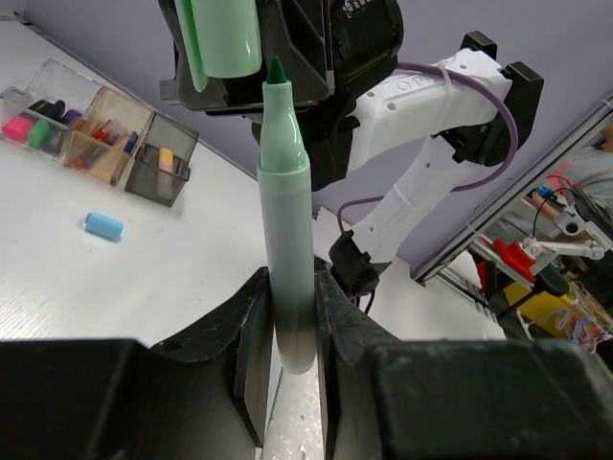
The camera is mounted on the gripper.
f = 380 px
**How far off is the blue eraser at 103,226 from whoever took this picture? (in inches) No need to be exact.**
about 19 inches

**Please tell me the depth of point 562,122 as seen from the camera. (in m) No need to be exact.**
about 0.72 meters

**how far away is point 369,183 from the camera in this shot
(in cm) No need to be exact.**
about 85 centimeters

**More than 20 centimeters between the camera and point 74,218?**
yes

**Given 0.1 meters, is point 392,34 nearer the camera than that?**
no

